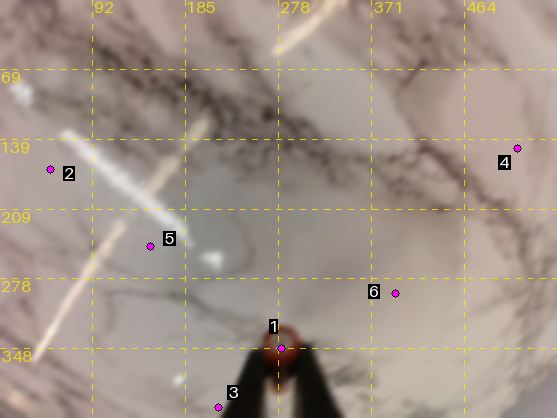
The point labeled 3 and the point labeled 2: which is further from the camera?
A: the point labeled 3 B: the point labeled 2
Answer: A: the point labeled 3
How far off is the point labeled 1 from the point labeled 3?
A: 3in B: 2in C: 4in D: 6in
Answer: C: 4in
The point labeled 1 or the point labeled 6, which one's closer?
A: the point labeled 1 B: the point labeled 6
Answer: A: the point labeled 1
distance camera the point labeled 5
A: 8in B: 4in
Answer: B: 4in
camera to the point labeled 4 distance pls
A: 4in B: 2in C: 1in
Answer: A: 4in
